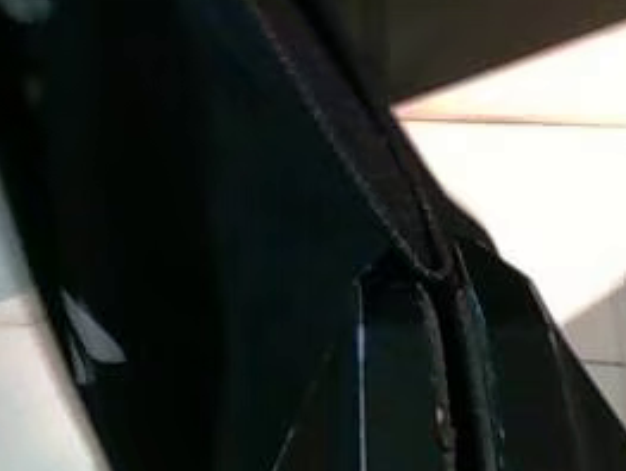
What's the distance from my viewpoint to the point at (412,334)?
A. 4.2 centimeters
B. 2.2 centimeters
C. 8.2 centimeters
C
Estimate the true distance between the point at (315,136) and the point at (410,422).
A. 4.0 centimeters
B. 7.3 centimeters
A
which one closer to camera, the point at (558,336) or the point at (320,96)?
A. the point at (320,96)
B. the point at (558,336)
B
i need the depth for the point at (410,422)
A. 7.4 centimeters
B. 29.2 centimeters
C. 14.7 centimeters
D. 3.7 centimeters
A
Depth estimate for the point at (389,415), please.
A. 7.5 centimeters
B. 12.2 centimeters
A
